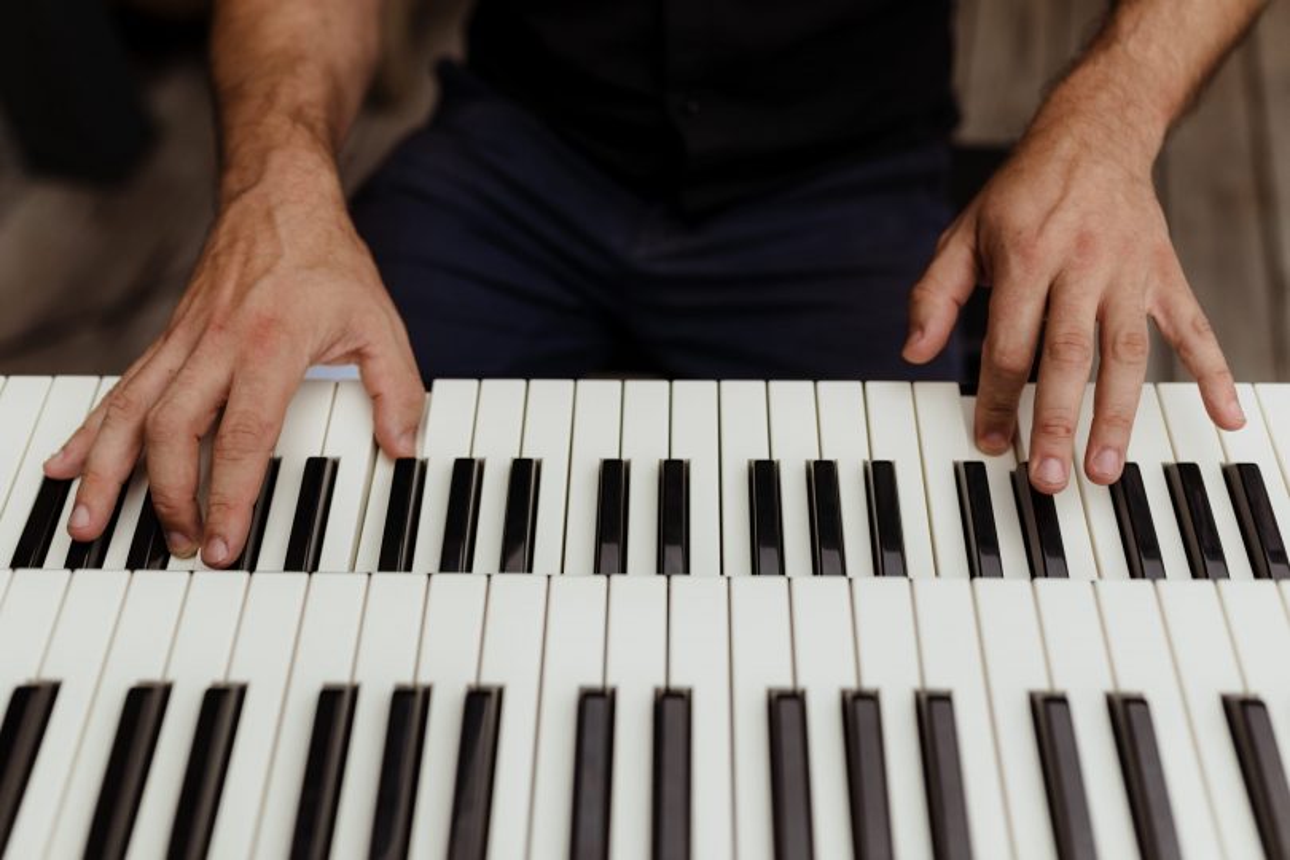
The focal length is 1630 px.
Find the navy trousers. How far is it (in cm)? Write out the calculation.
Location: (641, 261)
Edge pixels: (359, 228), (956, 347)
Size in pixels = √((956 - 359)² + (347 - 228)²) = 609 px
Physical size ≈ 37.6 cm
Depth = focal length · physical size / size in pixels = 1630 · 37.6 / 609 = 100.6 cm
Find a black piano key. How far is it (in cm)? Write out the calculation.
Location: (884, 519)
Edge pixels: (878, 461), (891, 575)
Size in pixels = √((891 - 878)² + (575 - 461)²) = 115 px
Physical size ≈ 5.1 cm
Depth = focal length · physical size / size in pixels = 1630 · 5.1 / 115 = 72.3 cm
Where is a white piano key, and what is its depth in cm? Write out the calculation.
Location: (792, 465)
Edge pixels: (792, 383), (798, 574)
Size in pixels = √((798 - 792)² + (574 - 383)²) = 191 px
Physical size ≈ 8.8 cm
Depth = focal length · physical size / size in pixels = 1630 · 8.8 / 191 = 75.1 cm
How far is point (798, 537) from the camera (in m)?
0.72
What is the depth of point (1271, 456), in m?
0.74
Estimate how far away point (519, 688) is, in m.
0.67
